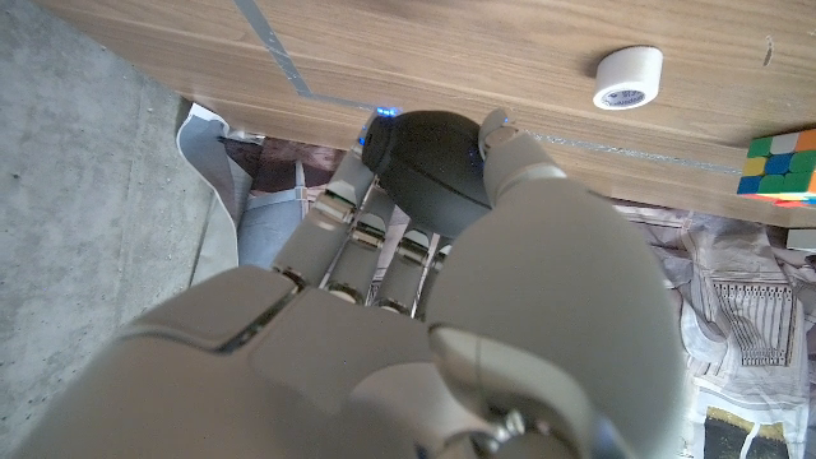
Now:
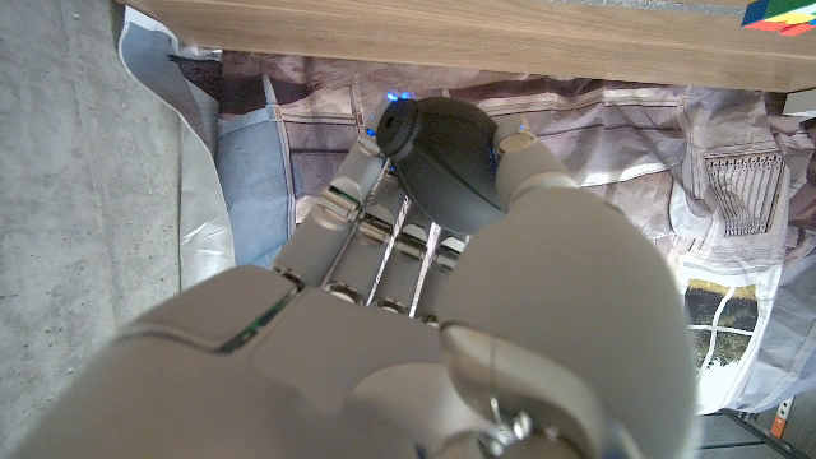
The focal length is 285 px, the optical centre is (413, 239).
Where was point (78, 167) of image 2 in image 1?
[112, 235]
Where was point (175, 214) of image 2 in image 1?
[188, 277]
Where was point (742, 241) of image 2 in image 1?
[761, 372]
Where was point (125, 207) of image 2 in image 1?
[144, 271]
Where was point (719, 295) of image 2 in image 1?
[743, 430]
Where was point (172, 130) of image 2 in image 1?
[205, 199]
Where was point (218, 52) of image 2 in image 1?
[261, 138]
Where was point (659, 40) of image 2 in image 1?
[661, 178]
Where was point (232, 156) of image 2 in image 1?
[254, 229]
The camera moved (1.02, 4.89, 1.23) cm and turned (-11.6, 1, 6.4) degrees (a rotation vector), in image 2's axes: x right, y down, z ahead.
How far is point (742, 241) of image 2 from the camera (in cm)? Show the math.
Match in image 1: (761, 372)
Lens distortion: small, but non-square pixels can throw off triangulation
Depth ≈ 67.9 cm
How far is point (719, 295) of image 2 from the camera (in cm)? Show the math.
Match in image 1: (743, 430)
Lens distortion: small, but non-square pixels can throw off triangulation
Depth ≈ 72.1 cm
